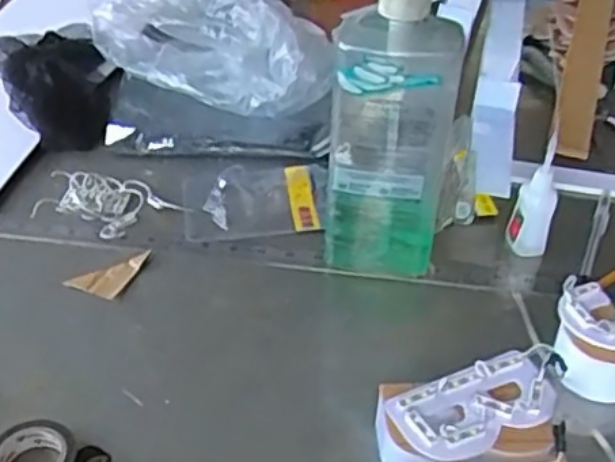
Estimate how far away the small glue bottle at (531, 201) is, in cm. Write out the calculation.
Edges: (554, 128), (522, 258)
True size ≈ 11.2 cm
Apparent size = √((554 - 522)² + (258 - 128)²) = 134 px
Focal length ≈ 790 px
Distance = focal length × true size / apparent size = 790 × 11.2 / 134 = 66.0 cm
